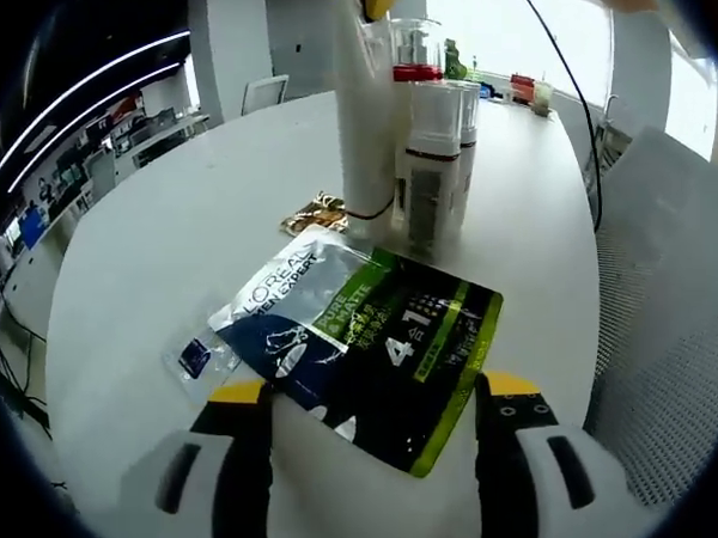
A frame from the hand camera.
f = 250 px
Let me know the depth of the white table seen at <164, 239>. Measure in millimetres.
238
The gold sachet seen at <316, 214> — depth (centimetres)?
23.0
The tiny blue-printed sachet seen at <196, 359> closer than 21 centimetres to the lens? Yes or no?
yes
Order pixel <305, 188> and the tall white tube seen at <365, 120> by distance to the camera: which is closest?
tall white tube seen at <365, 120>
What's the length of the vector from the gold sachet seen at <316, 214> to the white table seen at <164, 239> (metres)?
0.198
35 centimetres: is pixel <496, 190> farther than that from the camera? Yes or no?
no
